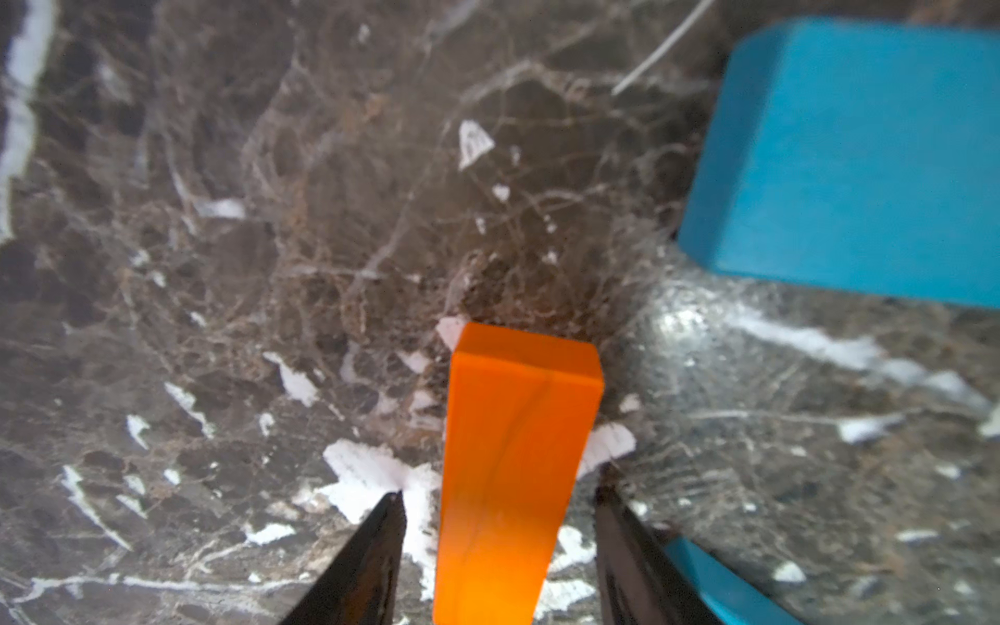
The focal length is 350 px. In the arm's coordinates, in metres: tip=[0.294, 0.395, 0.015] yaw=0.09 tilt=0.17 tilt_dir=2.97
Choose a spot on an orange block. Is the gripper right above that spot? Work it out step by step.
Orange block: at (522, 474)
Going straight down, the gripper lands at: (498, 512)
Offset right in the picture ≈ 0.006 m
Offset up in the picture ≈ 0.024 m
Picture right, in the arm's axes = (cos(yaw), sin(yaw)) = (cos(0.09), sin(0.09)) = (0.996, 0.090)
Picture up, in the arm's axes = (-sin(yaw), cos(yaw)) = (-0.090, 0.996)
Move = offset right × picture right + offset up × picture up = 0.006 × (0.996, 0.090) + 0.024 × (-0.090, 0.996) = (0.004, 0.024) m
New position = tip + move = (0.294, 0.395) + (0.004, 0.024) = (0.298, 0.419) m
Length of the move = √(0.004² + 0.024²) = 0.024 m
Lined up (within 0.02 m)? 0.024 ≥ 0.02, so no
